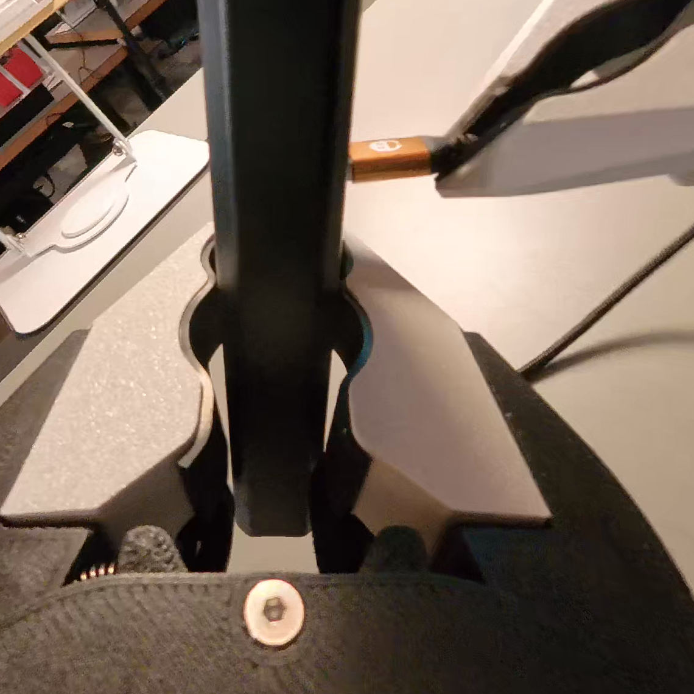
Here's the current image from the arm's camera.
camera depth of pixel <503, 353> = 0.22 meters
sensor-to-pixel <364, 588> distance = 0.06 meters
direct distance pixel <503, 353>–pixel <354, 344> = 0.13 meters
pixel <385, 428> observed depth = 0.08 meters
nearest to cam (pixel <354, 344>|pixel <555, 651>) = pixel <555, 651>
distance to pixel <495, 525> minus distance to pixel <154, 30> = -1.39 meters
